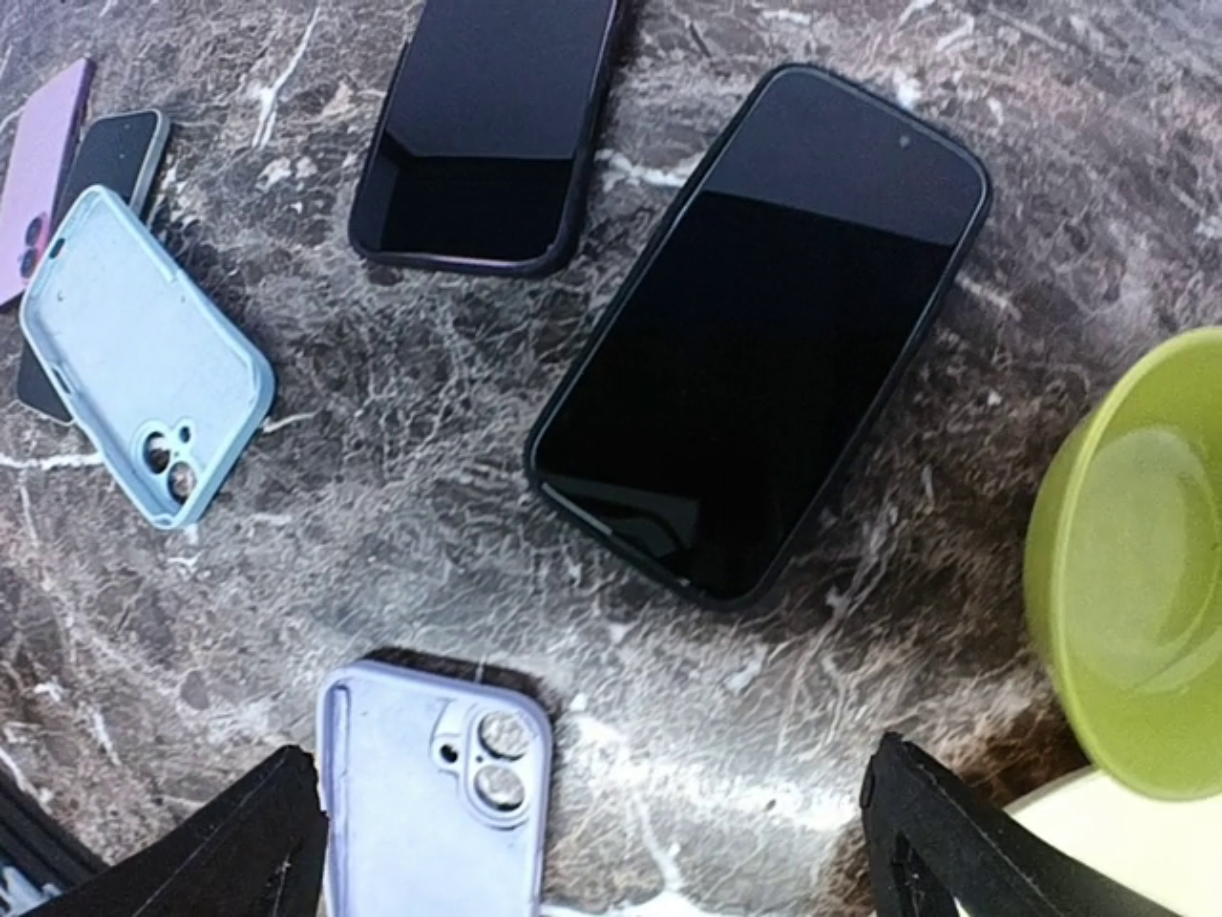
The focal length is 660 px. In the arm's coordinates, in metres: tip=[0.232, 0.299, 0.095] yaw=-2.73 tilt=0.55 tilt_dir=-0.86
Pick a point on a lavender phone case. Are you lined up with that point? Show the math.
Lavender phone case: pixel (430, 799)
Where the gripper would land: (650, 669)
Error right in the image: about -0.069 m
Error up in the image: about -0.048 m
Image right, in the arm's axes = (cos(yaw), sin(yaw)) = (cos(-2.73), sin(-2.73)) = (-0.916, -0.400)
Image up, in the arm's axes = (-sin(yaw), cos(yaw)) = (0.400, -0.916)
Move = error right * image right + error up * image up = -0.069 * (-0.916, -0.400) + (-0.048) * (0.400, -0.916) = (0.044, 0.072) m
Goal = tip + move = (0.232, 0.299) + (0.044, 0.072) = (0.276, 0.371) m
Length of the move = sqrt(0.044^2 + 0.072^2) = 0.084 m
Lined up (within 0.02 m)? 0.084 >= 0.02, so no
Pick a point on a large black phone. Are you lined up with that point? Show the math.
Large black phone: pixel (764, 325)
Where the gripper would land: (650, 669)
Error right in the image: about 0.032 m
Error up in the image: about 0.092 m
Image right, in the arm's axes = (cos(yaw), sin(yaw)) = (cos(-2.73), sin(-2.73)) = (-0.916, -0.400)
Image up, in the arm's axes = (-sin(yaw), cos(yaw)) = (0.400, -0.916)
Move = error right * image right + error up * image up = 0.032 * (-0.916, -0.400) + 0.092 * (0.400, -0.916) = (0.007, -0.097) m
Goal = tip + move = (0.232, 0.299) + (0.007, -0.097) = (0.239, 0.202) m
Length of the move = sqrt(0.007^2 + (-0.097)^2) = 0.097 m
Lined up (within 0.02 m)? 0.097 >= 0.02, so no
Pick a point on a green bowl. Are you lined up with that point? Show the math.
Green bowl: pixel (1127, 583)
Where the gripper would land: (650, 669)
Error right in the image: about 0.140 m
Error up in the image: about 0.020 m
Image right, in the arm's axes = (cos(yaw), sin(yaw)) = (cos(-2.73), sin(-2.73)) = (-0.916, -0.400)
Image up, in the arm's axes = (-sin(yaw), cos(yaw)) = (0.400, -0.916)
Move = error right * image right + error up * image up = 0.140 * (-0.916, -0.400) + 0.020 * (0.400, -0.916) = (-0.120, -0.074) m
Goal = tip + move = (0.232, 0.299) + (-0.120, -0.074) = (0.112, 0.225) m
Length of the move = sqrt((-0.120)^2 + (-0.074)^2) = 0.141 m
Lined up (within 0.02 m)? 0.141 >= 0.02, so no
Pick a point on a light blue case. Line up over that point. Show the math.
Light blue case: pixel (138, 354)
Where the gripper would land: (650, 669)
Error right in the image: about -0.193 m
Error up in the image: about 0.102 m
Image right, in the arm's axes = (cos(yaw), sin(yaw)) = (cos(-2.73), sin(-2.73)) = (-0.916, -0.400)
Image up, in the arm's axes = (-sin(yaw), cos(yaw)) = (0.400, -0.916)
Move = error right * image right + error up * image up = -0.193 * (-0.916, -0.400) + 0.102 * (0.400, -0.916) = (0.218, -0.016) m
Goal = tip + move = (0.232, 0.299) + (0.218, -0.016) = (0.450, 0.283) m
Length of the move = sqrt(0.218^2 + (-0.016)^2) = 0.219 m
Already lined up (within 0.02 m)? 0.219 >= 0.02, so no
